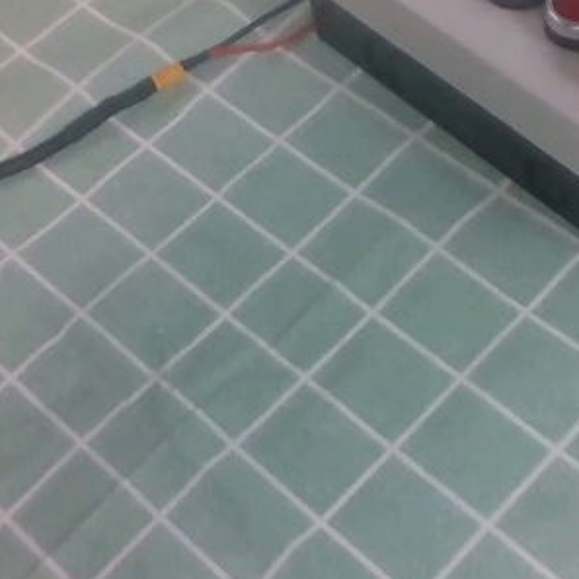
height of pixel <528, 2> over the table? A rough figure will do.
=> around 7cm
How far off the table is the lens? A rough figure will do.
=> around 40cm
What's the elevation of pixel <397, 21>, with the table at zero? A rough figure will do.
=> around 5cm
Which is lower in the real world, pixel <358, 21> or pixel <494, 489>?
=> pixel <494, 489>
